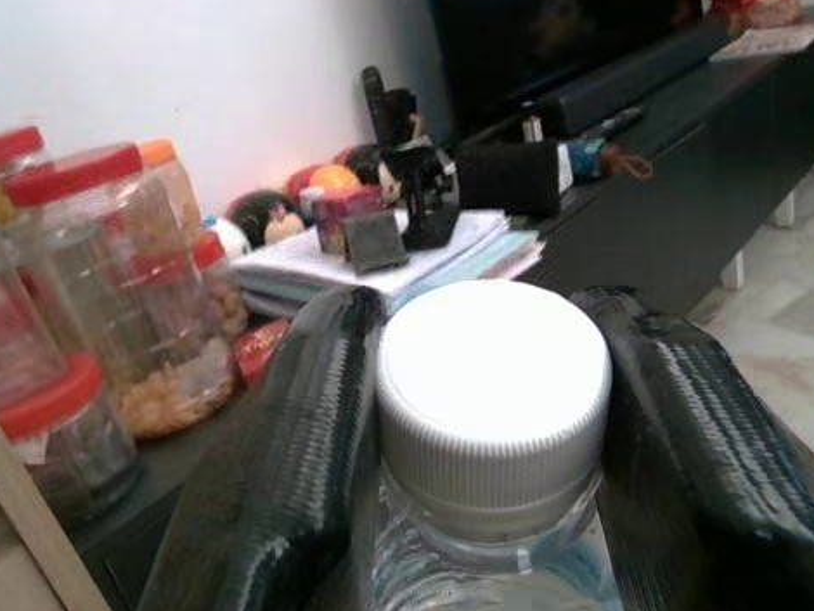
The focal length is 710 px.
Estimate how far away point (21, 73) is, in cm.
83.8
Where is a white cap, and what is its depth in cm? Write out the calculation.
Pixel: (496, 374)
Endpoints: (494, 281), (494, 539)
Span in pixels = 539 - 281 = 258 px
Real span ≈ 3.1 cm
Depth = focal length * real span / span in pixels = 710 * 3.1 / 258 = 8.5 cm
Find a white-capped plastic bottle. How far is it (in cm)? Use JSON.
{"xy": [522, 438], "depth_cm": 7.1}
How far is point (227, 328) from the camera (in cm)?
82.4
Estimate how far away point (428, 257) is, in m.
0.791
